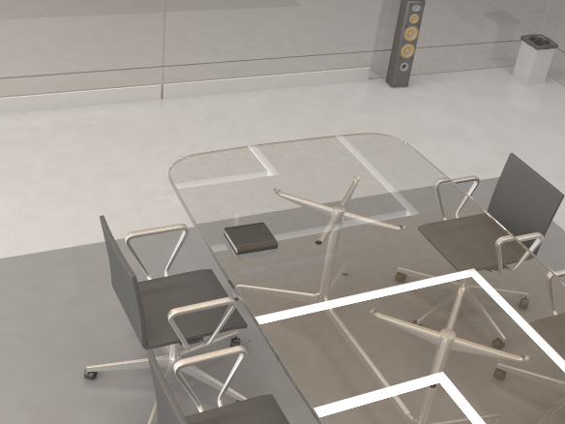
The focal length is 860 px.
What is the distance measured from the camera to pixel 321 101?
21.3 ft

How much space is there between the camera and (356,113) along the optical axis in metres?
6.39

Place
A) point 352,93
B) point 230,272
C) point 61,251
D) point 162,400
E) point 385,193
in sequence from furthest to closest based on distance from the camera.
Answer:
point 352,93 → point 61,251 → point 385,193 → point 230,272 → point 162,400

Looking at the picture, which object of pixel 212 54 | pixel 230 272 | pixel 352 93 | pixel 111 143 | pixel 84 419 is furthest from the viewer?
pixel 352 93

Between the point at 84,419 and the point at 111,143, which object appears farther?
the point at 111,143

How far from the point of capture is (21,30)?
5540 mm

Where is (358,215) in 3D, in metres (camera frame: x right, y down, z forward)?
(0.34, 0.02, 3.88)

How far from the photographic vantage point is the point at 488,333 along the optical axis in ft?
10.7

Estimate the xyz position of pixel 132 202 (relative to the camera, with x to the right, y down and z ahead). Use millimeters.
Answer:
(-873, -51, 5070)

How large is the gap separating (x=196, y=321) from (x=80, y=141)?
7.78 feet

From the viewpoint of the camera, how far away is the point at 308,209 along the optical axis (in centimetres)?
387

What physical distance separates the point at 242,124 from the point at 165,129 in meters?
0.54

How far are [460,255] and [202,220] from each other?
3.69ft

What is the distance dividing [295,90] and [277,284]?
3425mm

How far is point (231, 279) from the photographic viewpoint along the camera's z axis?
339 centimetres

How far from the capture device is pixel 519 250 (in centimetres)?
378

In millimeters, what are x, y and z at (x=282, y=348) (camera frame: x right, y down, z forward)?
(2, 491, 3082)

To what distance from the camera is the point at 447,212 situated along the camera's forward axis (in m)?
3.98

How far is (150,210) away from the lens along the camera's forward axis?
198 inches

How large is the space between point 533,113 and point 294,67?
6.35 ft

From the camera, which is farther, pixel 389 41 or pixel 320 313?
pixel 389 41

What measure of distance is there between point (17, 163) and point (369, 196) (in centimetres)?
237
